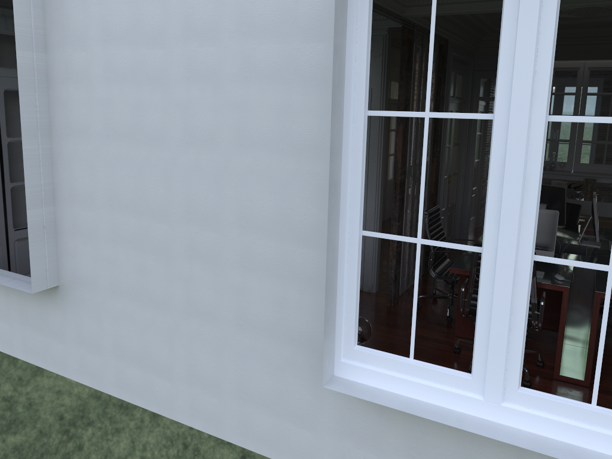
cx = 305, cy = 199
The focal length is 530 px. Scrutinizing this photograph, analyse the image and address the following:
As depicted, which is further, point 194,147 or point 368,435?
point 194,147

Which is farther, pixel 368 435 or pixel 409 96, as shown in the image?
pixel 409 96

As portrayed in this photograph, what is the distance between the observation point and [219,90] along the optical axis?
9.34 ft

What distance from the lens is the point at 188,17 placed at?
113 inches

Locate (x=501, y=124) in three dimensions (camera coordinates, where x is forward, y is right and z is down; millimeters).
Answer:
(2071, 764, -295)

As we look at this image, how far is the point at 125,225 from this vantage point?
11.0ft

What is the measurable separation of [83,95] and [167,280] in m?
1.29

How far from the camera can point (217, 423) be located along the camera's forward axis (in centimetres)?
320

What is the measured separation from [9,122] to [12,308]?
219cm

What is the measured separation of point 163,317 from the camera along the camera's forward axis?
10.8 ft

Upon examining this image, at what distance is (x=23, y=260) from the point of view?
527 cm

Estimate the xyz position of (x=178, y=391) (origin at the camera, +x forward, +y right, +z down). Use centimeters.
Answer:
(331, -80, 120)

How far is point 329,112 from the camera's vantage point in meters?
2.55

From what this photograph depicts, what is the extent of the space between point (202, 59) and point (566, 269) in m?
3.29

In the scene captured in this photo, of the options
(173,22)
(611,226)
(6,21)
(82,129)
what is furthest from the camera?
(611,226)

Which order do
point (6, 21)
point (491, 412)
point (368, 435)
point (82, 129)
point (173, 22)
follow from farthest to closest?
point (6, 21)
point (82, 129)
point (173, 22)
point (368, 435)
point (491, 412)

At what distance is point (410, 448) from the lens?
102 inches

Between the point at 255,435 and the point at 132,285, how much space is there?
1195mm

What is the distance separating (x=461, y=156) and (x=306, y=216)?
535 centimetres

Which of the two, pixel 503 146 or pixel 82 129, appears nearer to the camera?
pixel 503 146

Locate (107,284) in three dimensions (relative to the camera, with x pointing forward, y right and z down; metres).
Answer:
(3.50, -1.32, 0.56)

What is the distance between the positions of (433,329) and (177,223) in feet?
9.17

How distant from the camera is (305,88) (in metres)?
2.59
